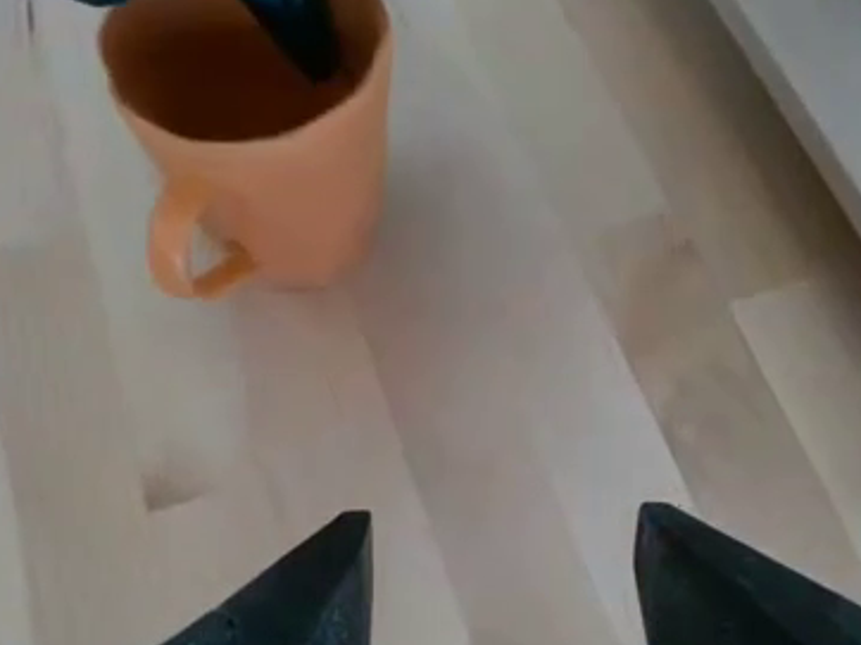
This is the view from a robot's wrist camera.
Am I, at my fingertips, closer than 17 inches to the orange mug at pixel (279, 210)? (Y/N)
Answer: Y
